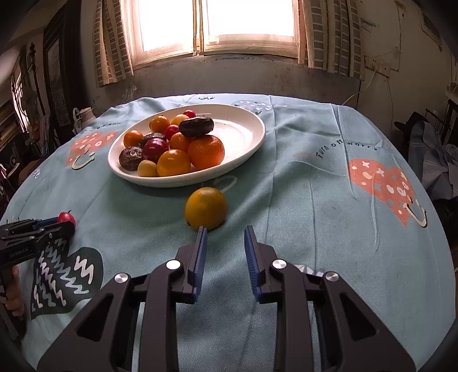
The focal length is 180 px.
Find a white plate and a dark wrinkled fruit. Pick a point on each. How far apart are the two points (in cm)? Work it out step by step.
White plate: pixel (240, 131), depth ≈ 29.5 cm
Dark wrinkled fruit: pixel (194, 127), depth ≈ 19.7 cm
Difference across the image ≈ 6.8 cm
Depth difference = 29.5 − 19.7 = 9.8 cm
Distance = √(difference across the image² + depth difference²) = √(6.8² + 9.8²) = 11.9 cm
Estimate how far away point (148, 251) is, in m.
0.150
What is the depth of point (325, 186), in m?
0.186
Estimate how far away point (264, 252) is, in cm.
9.0
